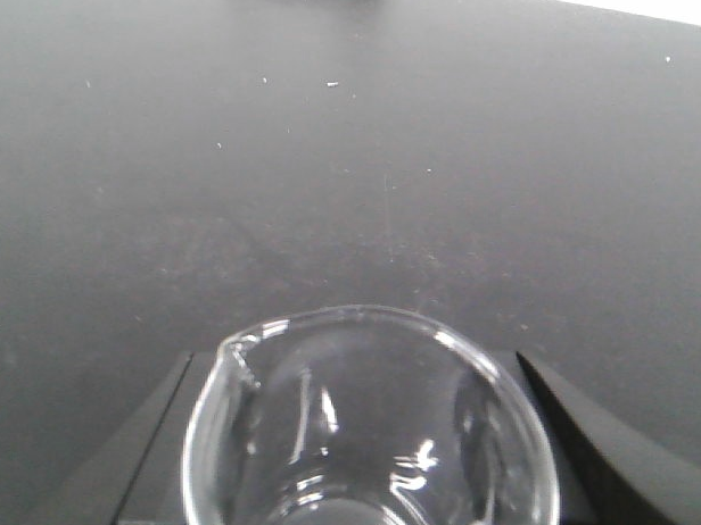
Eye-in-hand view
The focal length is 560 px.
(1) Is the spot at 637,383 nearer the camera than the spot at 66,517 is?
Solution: no
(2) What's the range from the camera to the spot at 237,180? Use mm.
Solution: Roughly 292mm from the viewpoint.
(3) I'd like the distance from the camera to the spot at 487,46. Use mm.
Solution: Approximately 477mm.
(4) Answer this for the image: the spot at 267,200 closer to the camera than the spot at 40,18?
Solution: yes
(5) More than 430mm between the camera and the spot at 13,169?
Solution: no
